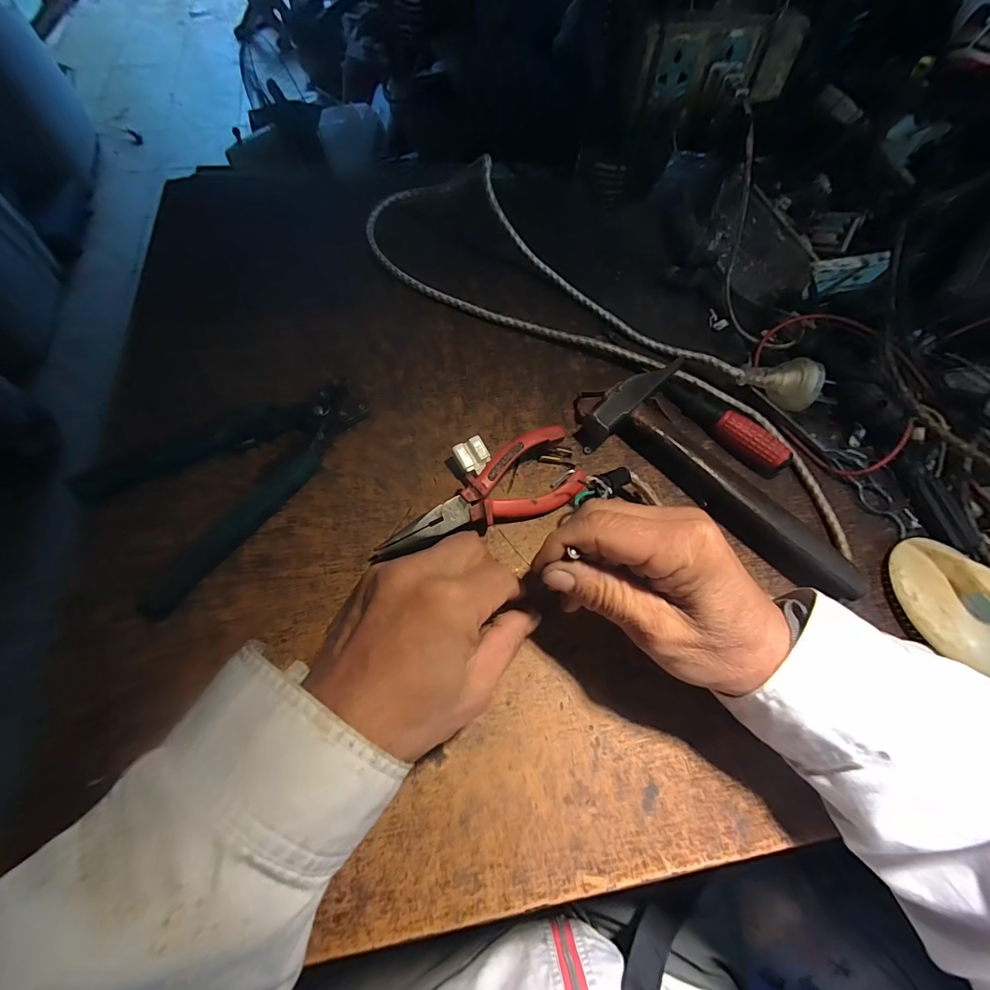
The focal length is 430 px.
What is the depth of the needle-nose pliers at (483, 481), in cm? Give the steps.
Opposite edges: (375, 549), (585, 489)
Physical size parallel to the image plane ≈ 14.4 cm
Size in the image = √((585 − 375)² + (549 − 489)²) = 218 px
Depth = focal length × physical size / size in the image = 430 × 14.4 / 218 = 28.4 cm
